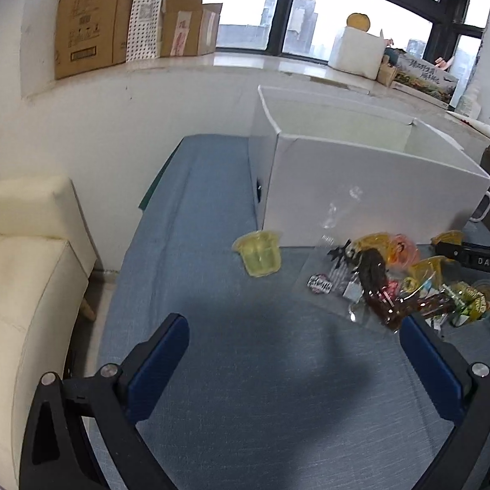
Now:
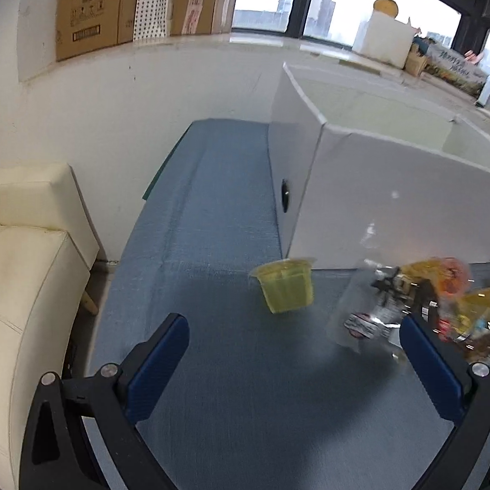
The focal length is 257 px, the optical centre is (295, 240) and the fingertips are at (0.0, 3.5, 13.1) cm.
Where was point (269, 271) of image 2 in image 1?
[247, 246]
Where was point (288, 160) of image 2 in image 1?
[260, 163]
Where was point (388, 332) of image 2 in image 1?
[342, 288]
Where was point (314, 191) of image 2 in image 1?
[276, 182]
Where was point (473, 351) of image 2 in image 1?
[424, 308]
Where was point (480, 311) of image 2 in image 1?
[427, 275]
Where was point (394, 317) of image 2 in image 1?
[347, 276]
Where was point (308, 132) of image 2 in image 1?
[271, 141]
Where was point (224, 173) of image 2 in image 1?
[212, 178]
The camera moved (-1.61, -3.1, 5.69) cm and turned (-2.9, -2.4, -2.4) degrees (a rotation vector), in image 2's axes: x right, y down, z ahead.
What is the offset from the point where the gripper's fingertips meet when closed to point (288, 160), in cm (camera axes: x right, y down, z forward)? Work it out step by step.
In image 1: (260, 163)
Lens distortion: too large to triangulate
Depth by eye ≈ 19.3 cm
Right of the camera ≈ -0.6 cm
Down from the camera ≈ -6.2 cm
Offset = (right, down, depth) − fingertips = (-0.6, -6.2, 19.3) − (0.0, 3.5, 13.1) = (-0.6, -9.7, 6.2) cm
Would the fingertips close on that exact spot? no
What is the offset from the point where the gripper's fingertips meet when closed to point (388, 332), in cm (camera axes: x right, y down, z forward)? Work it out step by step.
In image 1: (342, 288)
Lens distortion: too large to triangulate
Depth by eye ≈ 16.2 cm
Right of the camera ≈ 6.4 cm
Down from the camera ≈ 6.3 cm
Offset = (right, down, depth) − fingertips = (6.4, 6.3, 16.2) − (0.0, 3.5, 13.1) = (6.4, 2.8, 3.1) cm
Would the fingertips close on that exact spot? no
